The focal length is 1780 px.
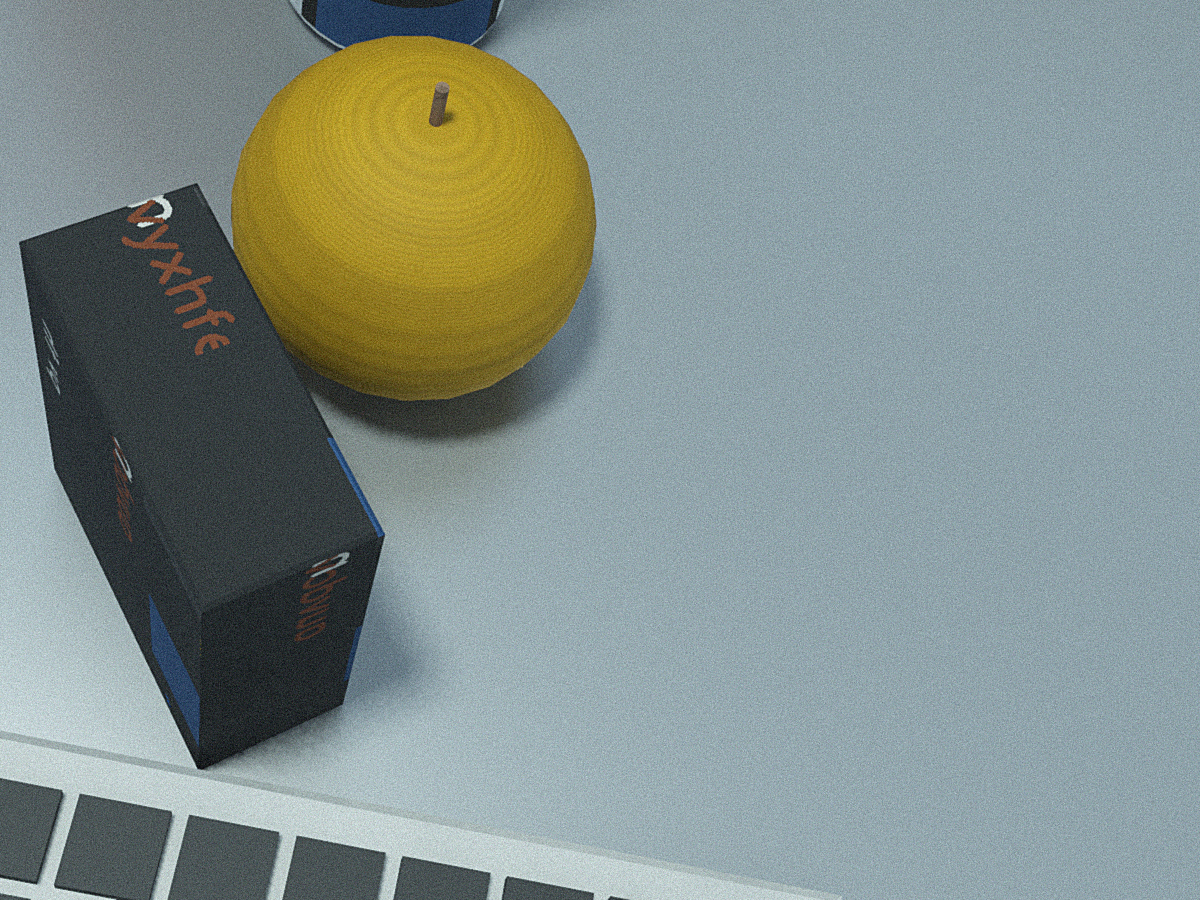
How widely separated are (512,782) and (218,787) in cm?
5.7

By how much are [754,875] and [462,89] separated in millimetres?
160

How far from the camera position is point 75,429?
30.1cm

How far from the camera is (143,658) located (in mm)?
338

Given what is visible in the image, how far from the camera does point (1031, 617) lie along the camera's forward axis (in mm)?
382

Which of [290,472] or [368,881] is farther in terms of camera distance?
[368,881]

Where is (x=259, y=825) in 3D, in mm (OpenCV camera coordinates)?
(-60, 67, 315)

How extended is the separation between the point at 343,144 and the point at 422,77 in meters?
0.021

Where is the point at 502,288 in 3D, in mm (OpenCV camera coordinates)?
(-18, -30, 328)

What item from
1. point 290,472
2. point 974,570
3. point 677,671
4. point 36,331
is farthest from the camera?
point 974,570

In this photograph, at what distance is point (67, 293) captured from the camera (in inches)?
10.78

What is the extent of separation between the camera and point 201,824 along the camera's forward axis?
311 mm

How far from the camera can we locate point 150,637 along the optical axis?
318 mm

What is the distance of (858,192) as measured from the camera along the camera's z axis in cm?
42.2

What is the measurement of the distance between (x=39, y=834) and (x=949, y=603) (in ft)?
0.619

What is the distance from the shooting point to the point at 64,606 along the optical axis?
340 millimetres

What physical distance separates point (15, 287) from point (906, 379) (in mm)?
193

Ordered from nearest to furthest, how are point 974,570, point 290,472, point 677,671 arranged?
1. point 290,472
2. point 677,671
3. point 974,570

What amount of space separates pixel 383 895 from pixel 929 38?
25.6 centimetres

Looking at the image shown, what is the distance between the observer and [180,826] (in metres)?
0.313

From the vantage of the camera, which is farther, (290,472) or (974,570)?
(974,570)

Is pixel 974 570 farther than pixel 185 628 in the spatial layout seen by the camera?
Yes

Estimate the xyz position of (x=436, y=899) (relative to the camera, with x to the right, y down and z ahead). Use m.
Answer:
(-0.029, 0.079, 0.313)
